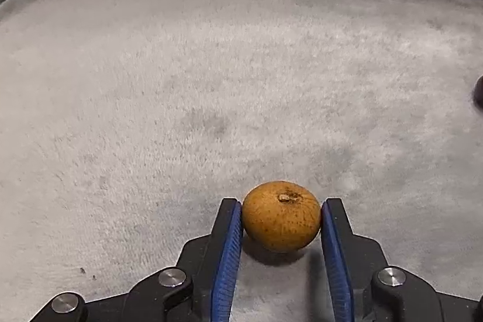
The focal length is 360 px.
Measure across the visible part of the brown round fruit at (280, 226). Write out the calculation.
True size ≈ 2.5 cm
Edges: (279, 255), (282, 180)
Apparent size = √((282 - 279)² + (255 - 180)²) = 75 px
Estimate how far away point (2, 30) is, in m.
0.189
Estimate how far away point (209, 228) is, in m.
0.128
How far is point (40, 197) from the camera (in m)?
0.124
